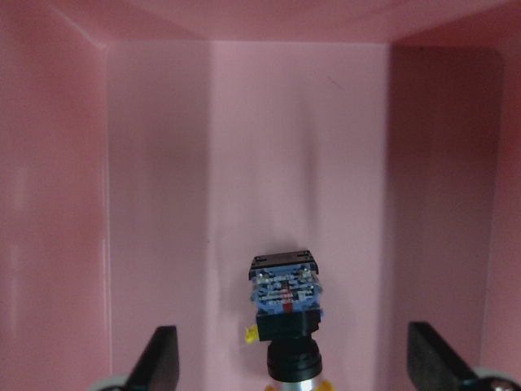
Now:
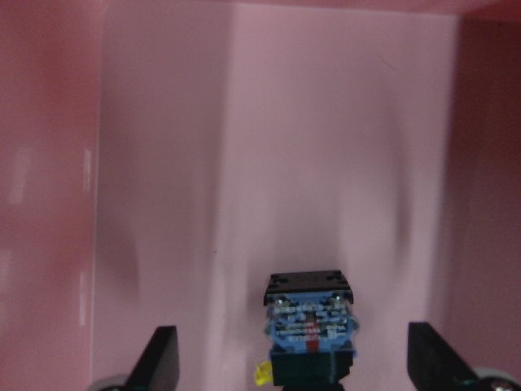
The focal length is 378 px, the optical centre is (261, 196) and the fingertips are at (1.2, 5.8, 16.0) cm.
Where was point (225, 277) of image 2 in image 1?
[217, 261]
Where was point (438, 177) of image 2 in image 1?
[381, 173]
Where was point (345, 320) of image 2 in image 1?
[311, 286]
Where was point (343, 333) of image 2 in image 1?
[310, 296]
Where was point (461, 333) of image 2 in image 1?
[407, 292]
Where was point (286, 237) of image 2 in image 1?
[264, 226]
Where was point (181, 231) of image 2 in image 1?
[179, 226]
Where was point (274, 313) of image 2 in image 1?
[257, 283]
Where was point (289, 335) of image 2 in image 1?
[269, 300]
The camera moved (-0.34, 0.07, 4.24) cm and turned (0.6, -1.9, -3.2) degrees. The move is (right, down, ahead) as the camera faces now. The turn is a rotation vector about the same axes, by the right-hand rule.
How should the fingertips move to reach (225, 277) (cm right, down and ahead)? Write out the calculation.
Same point in image 1: (217, 261)
Lens distortion: small
Corrected for the turn = (217, 261) rotated by (-0.6, 1.9, 3.2) degrees = (226, 263)
Parallax in y = 263 − 277 = -14 px
Pixels from centre = 263 − 196 = 67 px
Depth = (focal length × move down − pixels from centre × move ahead) / parallax = (378 × 0.07 − 67 × 4.24) / (-14) = (26.46 − 284.08) / (-14) = -257.62 / (-14) = 18.4 cm
Right of the camera = (x − centre x) × depth / focal length = (225 − 261) × 18.4 / 378 = -1.8 cm
Down from the camera = (y − centre y) × depth / focal length = (277 − 196) × 18.4 / 378 = 3.9 cm
Offset = (right, down, depth) − fingertips = (-1.8, 3.9, 18.4) − (1.2, 5.8, 16.0) = (-3.0, -1.9, 2.4) cm
Between the fingers? no
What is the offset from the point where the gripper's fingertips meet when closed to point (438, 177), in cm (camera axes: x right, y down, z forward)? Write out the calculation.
Same point in image 1: (381, 173)
Lens distortion: small
Corrected for the turn = (381, 173) rotated by (-0.6, 1.9, 3.2) degrees = (396, 184)
Parallax in x = 396 − 438 = -42 px
Pixels from centre = 396 − 261 = 135 px
Depth = (focal length × move right − pixels from centre × move ahead) / parallax = (378 × (-0.34) − 135 × 4.24) / (-42) = (-128.52 − 572.4) / (-42) = -700.92 / (-42) = 16.7 cm
Right of the camera = (x − centre x) × depth / focal length = (438 − 261) × 16.7 / 378 = 7.8 cm
Down from the camera = (y − centre y) × depth / focal length = (177 − 196) × 16.7 / 378 = -0.8 cm
Offset = (right, down, depth) − fingertips = (7.8, -0.8, 16.7) − (1.2, 5.8, 16.0) = (6.6, -6.6, 0.7) cm
Between the fingers? no
